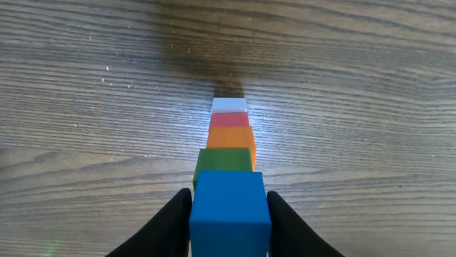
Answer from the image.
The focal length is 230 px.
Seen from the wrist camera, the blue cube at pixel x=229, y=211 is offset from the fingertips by 0.1 cm to the right.
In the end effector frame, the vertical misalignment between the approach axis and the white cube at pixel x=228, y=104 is 0.8 cm up.
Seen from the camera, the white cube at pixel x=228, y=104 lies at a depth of 17.5 cm.
